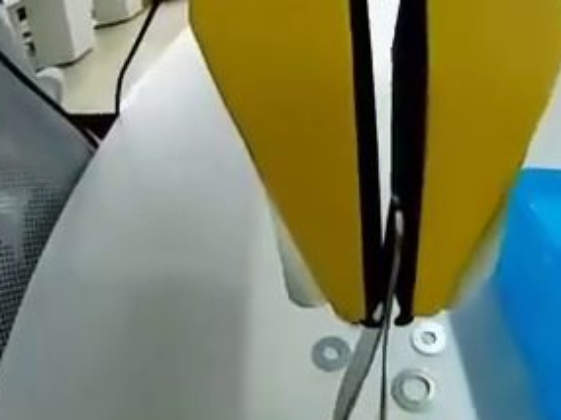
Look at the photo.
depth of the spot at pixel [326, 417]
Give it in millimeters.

143

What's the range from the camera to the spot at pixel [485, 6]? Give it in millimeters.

43

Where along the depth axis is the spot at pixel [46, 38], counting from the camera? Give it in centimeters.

280.1

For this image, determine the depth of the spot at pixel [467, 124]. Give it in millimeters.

46

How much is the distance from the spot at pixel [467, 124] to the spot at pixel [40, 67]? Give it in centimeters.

379.9

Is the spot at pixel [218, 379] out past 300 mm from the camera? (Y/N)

N.

